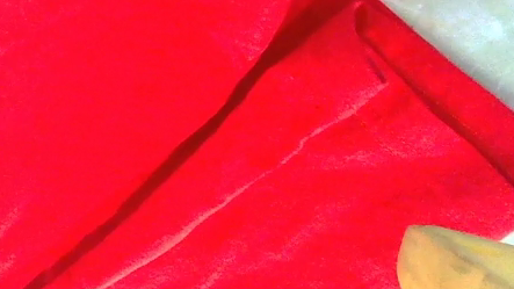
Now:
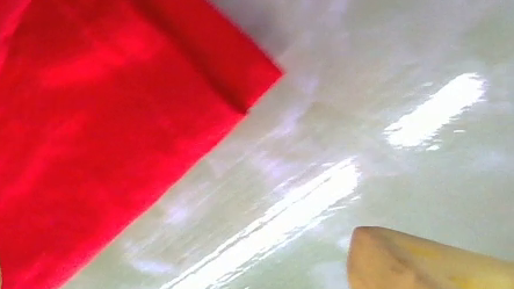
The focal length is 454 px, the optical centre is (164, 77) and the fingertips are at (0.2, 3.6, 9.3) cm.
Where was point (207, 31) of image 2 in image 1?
[504, 134]
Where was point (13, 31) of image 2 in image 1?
[317, 133]
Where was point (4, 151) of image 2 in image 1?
[272, 222]
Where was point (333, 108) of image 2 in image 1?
out of view
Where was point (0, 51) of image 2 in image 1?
[300, 146]
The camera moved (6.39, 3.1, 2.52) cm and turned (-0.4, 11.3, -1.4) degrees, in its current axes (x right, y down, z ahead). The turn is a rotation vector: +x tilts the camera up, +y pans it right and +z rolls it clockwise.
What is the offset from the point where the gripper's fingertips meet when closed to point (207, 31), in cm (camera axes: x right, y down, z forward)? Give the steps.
In image 1: (504, 134)
Lens distortion: small
With the camera's turn undone = (504, 134) rotated by (0.4, -11.3, 1.4) degrees = (379, 131)
Shift in x = 379 - 207 = 172 px
Pixels from centre = 379 - 164 = 215 px
Depth = (focal length × move right - pixels from centre × move ahead) / shift = (454 × 6.39 - 215 × 2.52) / 172 = (2901.06 - 541.8) / 172 = 2359.26 / 172 = 13.7 cm
Right of the camera = (x - centre x) × depth / focal length = (207 - 164) × 13.7 / 454 = 1.3 cm
Down from the camera = (y - centre y) × depth / focal length = (31 - 77) × 13.7 / 454 = -1.4 cm
From the fingertips = (right, down, depth) - fingertips = (1.3, -1.4, 13.7) - (0.2, 3.6, 9.3) = (1.1, -5.0, 4.4) cm
Between the fingers? no
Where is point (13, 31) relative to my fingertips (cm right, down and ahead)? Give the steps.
In image 1: (317, 133)
Lens distortion: small
With the camera's turn undone = (317, 133) rotated by (0.4, -11.3, 1.4) degrees = (221, 130)
Shift in x = 221 - 13 = 208 px
Pixels from centre = 221 - 164 = 57 px
Depth = (focal length × move right - pixels from centre × move ahead) / shift = (454 × 6.39 - 57 × 2.52) / 208 = (2901.06 - 143.64) / 208 = 2757.42 / 208 = 13.3 cm
Right of the camera = (x - centre x) × depth / focal length = (13 - 164) × 13.3 / 454 = -4.4 cm
Down from the camera = (y - centre y) × depth / focal length = (31 - 77) × 13.3 / 454 = -1.3 cm
From the fingertips = (right, down, depth) - fingertips = (-4.4, -1.3, 13.3) - (0.2, 3.6, 9.3) = (-4.6, -4.9, 4.0) cm
Between the fingers? no
